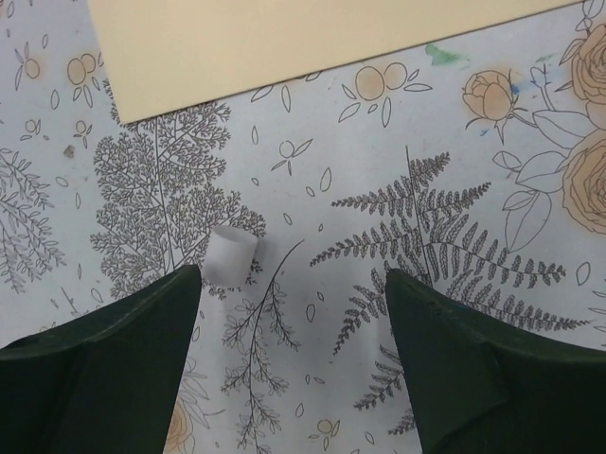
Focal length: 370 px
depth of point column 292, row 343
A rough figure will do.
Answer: 0.17 meters or so.
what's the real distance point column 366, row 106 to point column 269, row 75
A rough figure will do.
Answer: Best guess: 0.04 meters.
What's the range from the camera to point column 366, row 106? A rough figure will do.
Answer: Its depth is about 0.15 meters.
